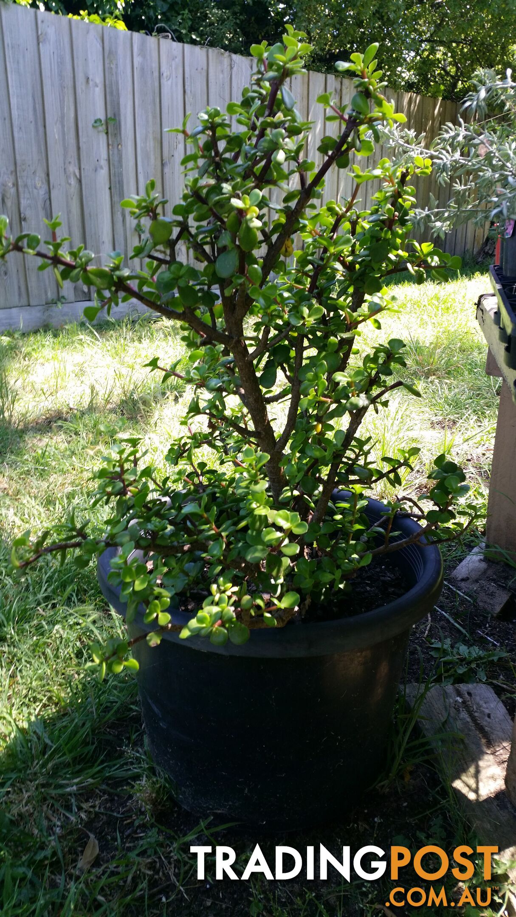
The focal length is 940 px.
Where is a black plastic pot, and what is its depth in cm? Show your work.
Location: (280, 704)
Edge pixels: (159, 765), (440, 589)
Size in the image = √((440 − 159)² + (765 − 589)²) = 332 px
Real size ≈ 40.0 cm
Depth = focal length × real size / size in the image = 940 × 40.0 / 332 = 113.3 cm
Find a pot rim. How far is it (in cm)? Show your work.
Location: (320, 631)
Edge pixels: (142, 631), (439, 592)
Size in the image = √((439 − 142)² + (631 − 592)²) = 300 px
Real size ≈ 34.1 cm
Depth = focal length × real size / size in the image = 940 × 34.1 / 300 = 106.8 cm
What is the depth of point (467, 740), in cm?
128.8
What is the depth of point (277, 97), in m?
0.949
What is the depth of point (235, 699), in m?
1.101
